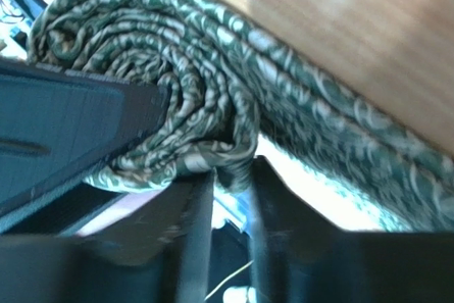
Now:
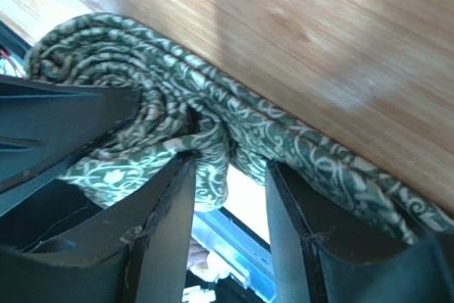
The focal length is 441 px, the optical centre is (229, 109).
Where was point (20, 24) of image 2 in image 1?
out of view
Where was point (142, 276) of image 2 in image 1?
on the gripper
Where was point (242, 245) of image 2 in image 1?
[247, 199]
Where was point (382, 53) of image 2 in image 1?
out of view
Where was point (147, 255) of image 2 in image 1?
on the gripper
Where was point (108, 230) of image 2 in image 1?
on the gripper
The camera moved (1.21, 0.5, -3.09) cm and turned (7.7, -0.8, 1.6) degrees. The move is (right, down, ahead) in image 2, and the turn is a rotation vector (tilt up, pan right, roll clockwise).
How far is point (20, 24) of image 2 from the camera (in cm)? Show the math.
Same point in image 1: out of view, so can't triangulate
Depth by eye ≈ 36.5 cm
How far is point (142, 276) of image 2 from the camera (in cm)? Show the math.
Same point in image 1: it moves with the camera, so can't triangulate
Depth by eye ≈ 7.4 cm
